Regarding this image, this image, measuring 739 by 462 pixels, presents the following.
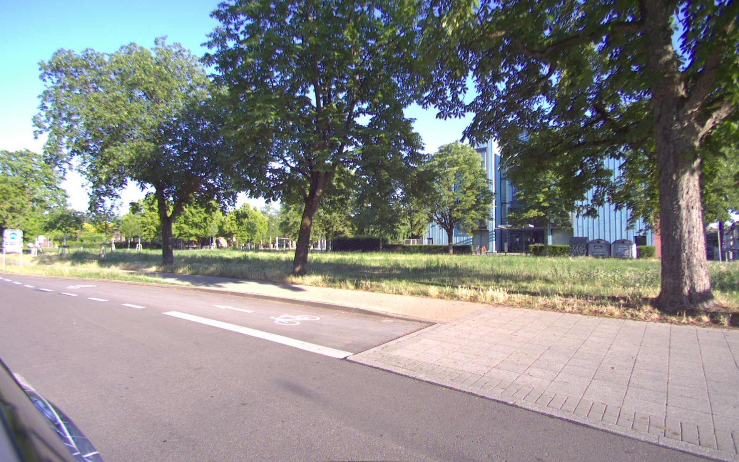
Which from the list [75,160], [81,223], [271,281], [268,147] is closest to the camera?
[271,281]

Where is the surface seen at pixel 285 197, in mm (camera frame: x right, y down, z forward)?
(-2838, -1126, 13894)

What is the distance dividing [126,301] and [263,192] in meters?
5.42

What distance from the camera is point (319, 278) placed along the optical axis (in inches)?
472

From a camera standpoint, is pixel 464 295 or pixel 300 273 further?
pixel 300 273

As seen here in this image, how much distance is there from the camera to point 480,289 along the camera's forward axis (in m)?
9.60

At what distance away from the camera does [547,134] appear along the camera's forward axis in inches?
389

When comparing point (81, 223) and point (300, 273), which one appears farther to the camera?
point (81, 223)

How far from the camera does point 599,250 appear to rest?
29.3 metres

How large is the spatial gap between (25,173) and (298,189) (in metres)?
46.4

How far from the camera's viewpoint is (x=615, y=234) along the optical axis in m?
40.1

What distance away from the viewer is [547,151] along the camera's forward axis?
451 inches

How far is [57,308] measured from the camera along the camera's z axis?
28.7 feet

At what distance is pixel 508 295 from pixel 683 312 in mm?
2963

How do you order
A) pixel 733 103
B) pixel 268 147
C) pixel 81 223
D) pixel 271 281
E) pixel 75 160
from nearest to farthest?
pixel 733 103 → pixel 271 281 → pixel 268 147 → pixel 75 160 → pixel 81 223

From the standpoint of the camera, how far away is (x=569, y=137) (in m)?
12.3

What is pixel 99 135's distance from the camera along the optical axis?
15570 mm

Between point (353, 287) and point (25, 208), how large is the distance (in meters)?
50.4

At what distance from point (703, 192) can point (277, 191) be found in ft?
37.1

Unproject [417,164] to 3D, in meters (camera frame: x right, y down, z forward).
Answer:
(1.92, -2.25, 13.70)

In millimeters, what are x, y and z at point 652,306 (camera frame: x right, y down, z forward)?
(4946, 1275, 6587)

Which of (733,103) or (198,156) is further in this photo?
(198,156)

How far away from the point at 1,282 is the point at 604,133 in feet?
74.6
